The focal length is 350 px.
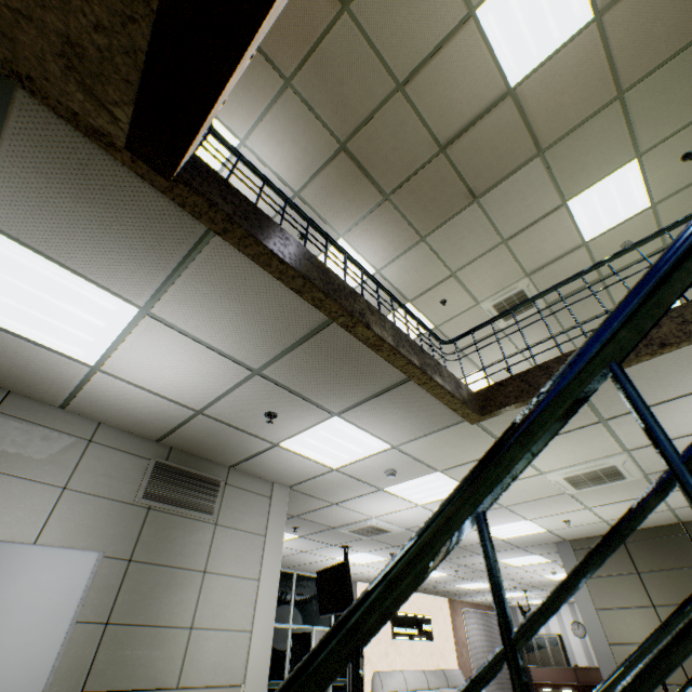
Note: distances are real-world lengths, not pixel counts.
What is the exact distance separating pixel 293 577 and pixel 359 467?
25.1ft

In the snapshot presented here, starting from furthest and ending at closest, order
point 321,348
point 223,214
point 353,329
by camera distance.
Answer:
point 321,348
point 353,329
point 223,214

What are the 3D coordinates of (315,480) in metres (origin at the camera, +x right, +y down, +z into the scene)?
(-0.44, 1.93, 4.97)

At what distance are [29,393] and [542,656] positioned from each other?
21146mm

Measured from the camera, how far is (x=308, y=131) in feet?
15.6

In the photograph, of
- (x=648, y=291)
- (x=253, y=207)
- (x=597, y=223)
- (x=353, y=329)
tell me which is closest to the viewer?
(x=648, y=291)

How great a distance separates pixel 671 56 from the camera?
4164 millimetres

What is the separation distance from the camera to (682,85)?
436 cm

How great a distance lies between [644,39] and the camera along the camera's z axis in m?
4.04

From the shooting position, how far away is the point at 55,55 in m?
1.27

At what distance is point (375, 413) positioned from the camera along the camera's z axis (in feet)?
11.8

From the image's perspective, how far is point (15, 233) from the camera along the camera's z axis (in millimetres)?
2076

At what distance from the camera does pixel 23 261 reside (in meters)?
2.22

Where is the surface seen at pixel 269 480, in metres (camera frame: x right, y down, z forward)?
(-1.10, 1.94, 4.98)

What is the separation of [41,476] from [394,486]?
4.11 m

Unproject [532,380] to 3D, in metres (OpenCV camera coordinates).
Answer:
(1.76, 0.32, 3.27)

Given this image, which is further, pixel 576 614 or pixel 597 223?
pixel 576 614

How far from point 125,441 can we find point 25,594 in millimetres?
1527

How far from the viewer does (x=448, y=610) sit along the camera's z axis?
14.4 meters

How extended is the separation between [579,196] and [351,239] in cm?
363

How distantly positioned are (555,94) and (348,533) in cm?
786

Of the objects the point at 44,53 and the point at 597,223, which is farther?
the point at 597,223

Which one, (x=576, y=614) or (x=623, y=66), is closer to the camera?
(x=623, y=66)
